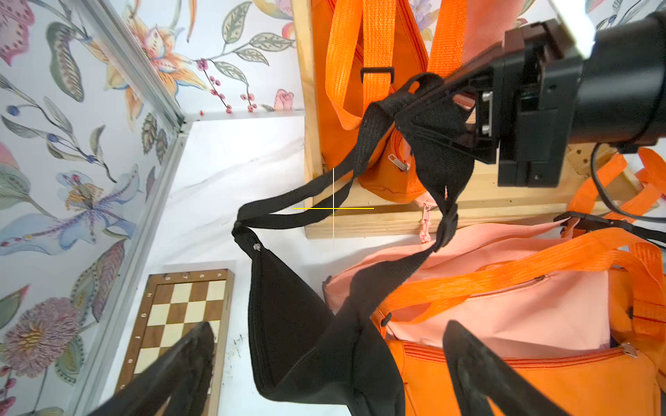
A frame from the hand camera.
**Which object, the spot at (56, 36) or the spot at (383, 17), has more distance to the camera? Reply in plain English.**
the spot at (56, 36)

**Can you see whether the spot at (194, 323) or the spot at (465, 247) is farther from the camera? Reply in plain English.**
The spot at (465, 247), it's more distant.

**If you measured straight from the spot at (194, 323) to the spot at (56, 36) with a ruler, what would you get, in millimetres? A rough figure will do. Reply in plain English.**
About 449 millimetres apart.

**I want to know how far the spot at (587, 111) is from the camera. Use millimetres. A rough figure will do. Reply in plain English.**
117 millimetres or so.

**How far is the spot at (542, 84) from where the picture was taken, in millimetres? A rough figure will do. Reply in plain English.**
The depth is 107 millimetres.

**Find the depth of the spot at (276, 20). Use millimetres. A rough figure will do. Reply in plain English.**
Depth: 441 millimetres.

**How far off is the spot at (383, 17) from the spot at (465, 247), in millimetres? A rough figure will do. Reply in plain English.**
Roughly 331 millimetres.

